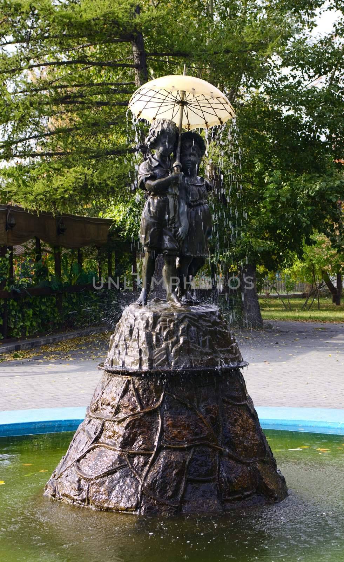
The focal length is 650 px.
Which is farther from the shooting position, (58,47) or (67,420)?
(58,47)

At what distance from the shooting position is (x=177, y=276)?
16.5 feet

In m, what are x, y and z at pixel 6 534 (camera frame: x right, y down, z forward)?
(-1.00, 1.54, 3.92)

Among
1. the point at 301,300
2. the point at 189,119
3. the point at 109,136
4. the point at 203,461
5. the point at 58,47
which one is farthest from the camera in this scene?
the point at 301,300

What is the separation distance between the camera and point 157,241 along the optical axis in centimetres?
480

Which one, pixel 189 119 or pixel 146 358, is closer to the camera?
pixel 146 358

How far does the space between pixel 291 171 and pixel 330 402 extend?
10093mm

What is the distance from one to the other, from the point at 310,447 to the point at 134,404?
2.42 m

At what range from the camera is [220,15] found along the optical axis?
18.6 metres

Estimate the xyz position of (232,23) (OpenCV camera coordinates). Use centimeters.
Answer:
(145, -618, 1550)

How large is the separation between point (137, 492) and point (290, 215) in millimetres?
12218

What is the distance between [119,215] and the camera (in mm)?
17109

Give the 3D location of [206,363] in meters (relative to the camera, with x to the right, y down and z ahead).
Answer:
(0.23, 0.56, 4.37)

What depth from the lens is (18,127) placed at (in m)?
14.2

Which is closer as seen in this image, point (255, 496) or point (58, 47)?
point (255, 496)

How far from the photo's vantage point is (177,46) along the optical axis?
47.0 ft

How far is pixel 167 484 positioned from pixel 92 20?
37.6 feet

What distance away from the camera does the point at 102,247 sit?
19.1 metres

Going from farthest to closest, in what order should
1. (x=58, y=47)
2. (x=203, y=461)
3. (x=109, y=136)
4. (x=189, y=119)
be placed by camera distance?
(x=109, y=136) > (x=58, y=47) > (x=189, y=119) > (x=203, y=461)

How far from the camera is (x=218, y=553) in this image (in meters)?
3.60

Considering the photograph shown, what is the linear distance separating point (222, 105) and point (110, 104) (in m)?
9.89

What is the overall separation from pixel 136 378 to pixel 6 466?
6.07ft

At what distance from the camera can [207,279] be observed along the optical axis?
20.1 m
